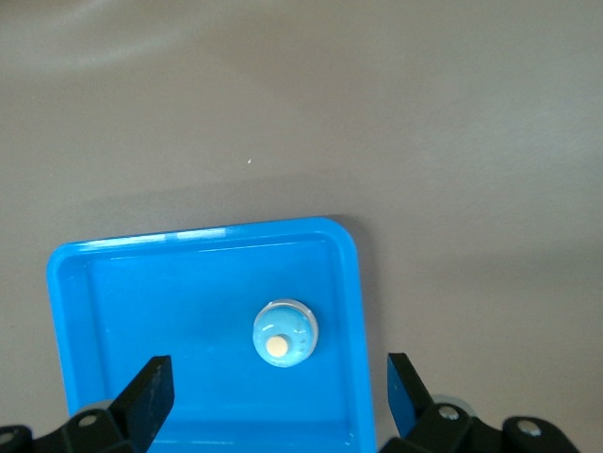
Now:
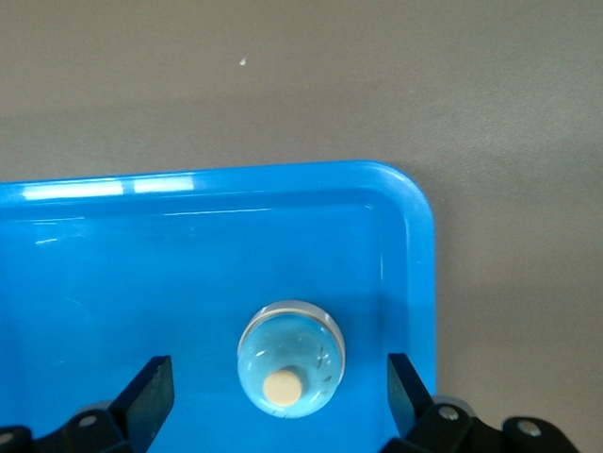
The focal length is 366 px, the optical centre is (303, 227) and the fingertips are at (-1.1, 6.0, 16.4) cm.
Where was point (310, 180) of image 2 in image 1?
[287, 230]
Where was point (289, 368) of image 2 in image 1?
[280, 335]
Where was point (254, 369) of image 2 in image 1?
[261, 337]
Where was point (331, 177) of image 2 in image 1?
[299, 228]
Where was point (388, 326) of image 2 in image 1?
[341, 311]
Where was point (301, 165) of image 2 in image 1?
[282, 222]
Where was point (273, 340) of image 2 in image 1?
[272, 320]
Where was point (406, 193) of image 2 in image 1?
[341, 236]
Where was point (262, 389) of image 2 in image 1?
[265, 348]
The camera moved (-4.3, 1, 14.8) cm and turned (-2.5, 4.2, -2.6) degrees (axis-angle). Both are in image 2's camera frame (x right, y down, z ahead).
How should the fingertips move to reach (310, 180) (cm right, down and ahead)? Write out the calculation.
In image 1: (287, 230)
Lens distortion: small
Without the rotation = (287, 230) rotated by (2.5, -4.2, 2.6) degrees = (260, 213)
Shift in x = 260 − 310 = -50 px
Pixels from centre = 260 − 303 = -43 px
Depth = (focal length × move right − pixels from centre × move ahead) ÷ shift = (366 × (-4.3) − (-43) × 14.8) ÷ (-50) = (-1573.8 − (-636.4)) ÷ (-50) = -937.4 ÷ (-50) = 18.7 cm
Right of the camera = (x − centre x) × depth ÷ focal length = (310 − 303) × 18.7 ÷ 366 = 0.4 cm
Down from the camera = (y − centre y) × depth ÷ focal length = (180 − 227) × 18.7 ÷ 366 = -2.4 cm
Offset = (right, down, depth) − fingertips = (0.4, -2.4, 18.7) − (-1.1, 6.0, 16.4) = (1.5, -8.4, 2.3) cm
If I closed now, would that point be between the fingertips? no
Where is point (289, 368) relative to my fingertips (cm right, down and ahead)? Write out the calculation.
In image 1: (280, 335)
Lens distortion: small
Without the rotation = (280, 335) rotated by (2.5, -4.2, 2.6) degrees = (249, 317)
Shift in y = 317 − 368 = -51 px
Pixels from centre = 317 − 227 = 90 px
Depth = (focal length × move down − pixels from centre × move ahead) ÷ shift = (366 × 1 − 90 × 14.8) ÷ (-51) = (366 − 1332) ÷ (-51) = -966 ÷ (-51) = 18.9 cm
Right of the camera = (x − centre x) × depth ÷ focal length = (289 − 303) × 18.9 ÷ 366 = -0.7 cm
Down from the camera = (y − centre y) × depth ÷ focal length = (368 − 227) × 18.9 ÷ 366 = 7.3 cm
Offset = (right, down, depth) − fingertips = (-0.7, 7.3, 18.9) − (-1.1, 6.0, 16.4) = (0.4, 1.3, 2.5) cm
If I closed now, would that point be between the fingertips? no
